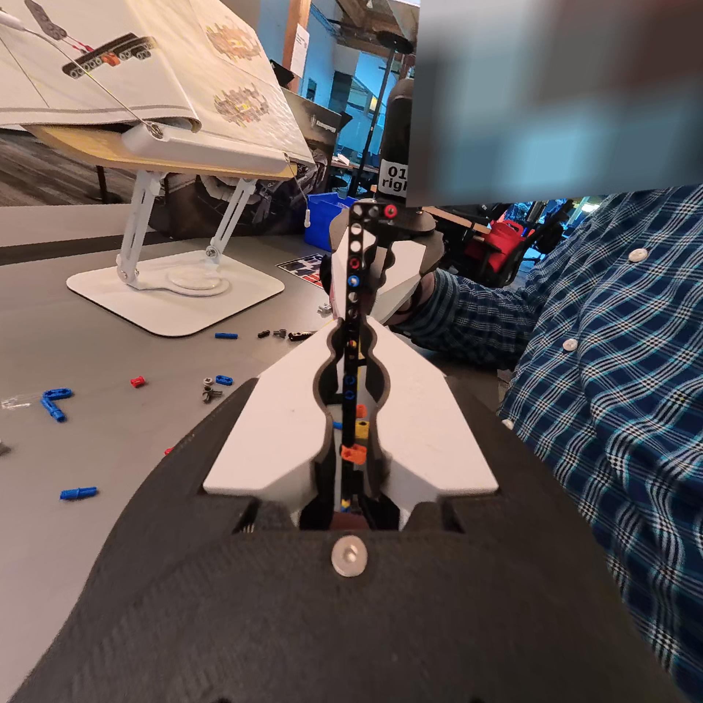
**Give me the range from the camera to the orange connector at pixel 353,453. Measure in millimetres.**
about 136 millimetres

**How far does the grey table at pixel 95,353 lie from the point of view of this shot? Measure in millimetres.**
about 265 millimetres

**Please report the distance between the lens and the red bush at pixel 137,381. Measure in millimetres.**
about 246 millimetres

